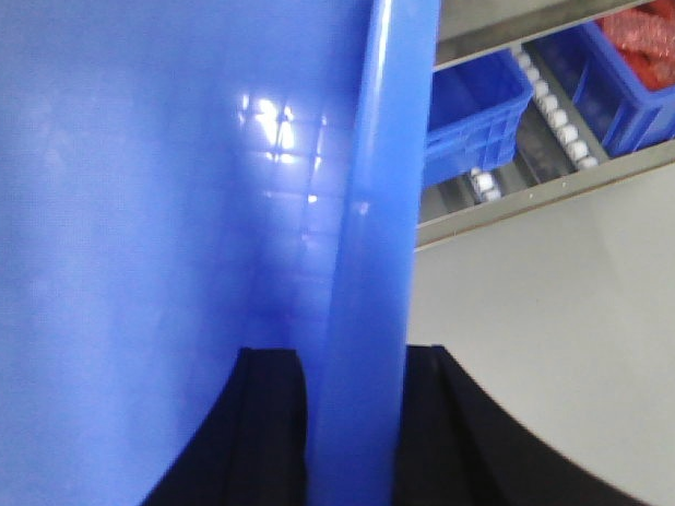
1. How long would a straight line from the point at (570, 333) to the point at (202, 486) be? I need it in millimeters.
Around 1113 mm, point to point.
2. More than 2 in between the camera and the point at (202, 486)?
yes
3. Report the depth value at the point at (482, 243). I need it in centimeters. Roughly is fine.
Somewhere near 126 cm.
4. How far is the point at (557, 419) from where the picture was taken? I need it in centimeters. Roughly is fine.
Roughly 104 cm from the viewpoint.
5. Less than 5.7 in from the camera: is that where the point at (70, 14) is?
no
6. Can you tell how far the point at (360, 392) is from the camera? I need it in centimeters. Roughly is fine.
It's 10 cm away.
